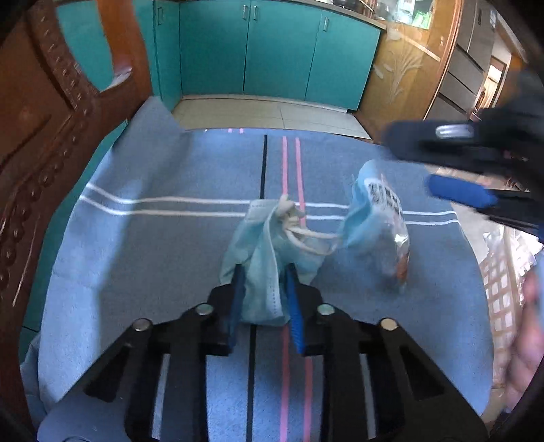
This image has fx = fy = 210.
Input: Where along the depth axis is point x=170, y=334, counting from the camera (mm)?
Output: 67 mm
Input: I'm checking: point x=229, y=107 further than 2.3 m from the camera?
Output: no
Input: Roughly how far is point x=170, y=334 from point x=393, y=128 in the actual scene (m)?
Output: 0.13 m
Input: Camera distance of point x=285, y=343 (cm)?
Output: 11 cm
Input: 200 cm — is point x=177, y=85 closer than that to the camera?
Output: yes
